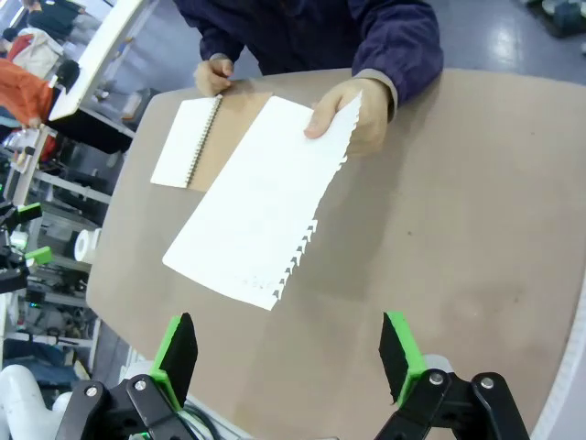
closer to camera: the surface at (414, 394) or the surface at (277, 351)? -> Closer: the surface at (414, 394)
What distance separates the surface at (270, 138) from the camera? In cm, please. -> I'd estimate 32.2 cm.
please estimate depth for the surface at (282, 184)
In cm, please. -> 28.6 cm or so.
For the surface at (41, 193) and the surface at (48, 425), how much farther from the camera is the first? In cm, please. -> That's about 186.9 cm.
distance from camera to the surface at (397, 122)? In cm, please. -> I'd estimate 43.5 cm.
